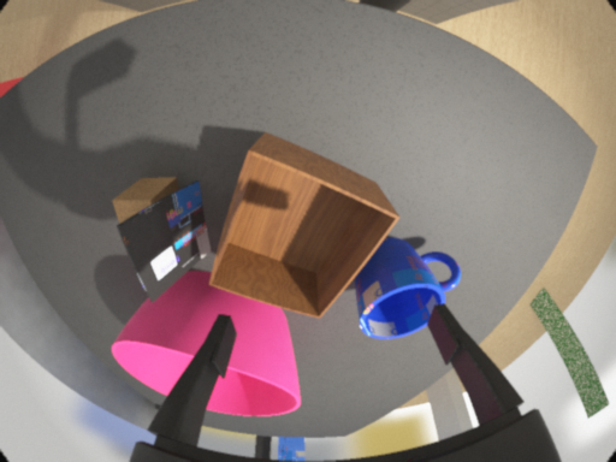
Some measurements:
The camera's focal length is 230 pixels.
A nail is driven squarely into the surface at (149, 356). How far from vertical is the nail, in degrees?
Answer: 81 deg.
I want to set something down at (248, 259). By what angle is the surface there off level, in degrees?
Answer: 90 deg.
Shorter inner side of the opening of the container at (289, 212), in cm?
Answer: 9.8 centimetres.
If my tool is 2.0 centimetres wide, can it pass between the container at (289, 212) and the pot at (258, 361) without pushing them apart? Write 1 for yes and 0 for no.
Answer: 1
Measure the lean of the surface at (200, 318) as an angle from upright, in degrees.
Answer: 9 deg.
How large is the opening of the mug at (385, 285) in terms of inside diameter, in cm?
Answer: 7.3 centimetres.
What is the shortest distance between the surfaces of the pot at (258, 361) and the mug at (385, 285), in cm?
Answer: 8.4 centimetres.
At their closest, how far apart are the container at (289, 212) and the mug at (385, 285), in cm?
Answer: 2.1 centimetres.
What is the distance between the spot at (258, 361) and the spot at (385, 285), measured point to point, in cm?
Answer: 12.6 centimetres.
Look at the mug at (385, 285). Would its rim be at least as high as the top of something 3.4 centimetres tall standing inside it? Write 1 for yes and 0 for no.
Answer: 1
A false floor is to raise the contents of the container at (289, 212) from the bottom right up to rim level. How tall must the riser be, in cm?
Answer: 5.8 centimetres.
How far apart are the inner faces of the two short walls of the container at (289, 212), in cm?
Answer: 11.3 centimetres.
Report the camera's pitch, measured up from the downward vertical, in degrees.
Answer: 34 deg.
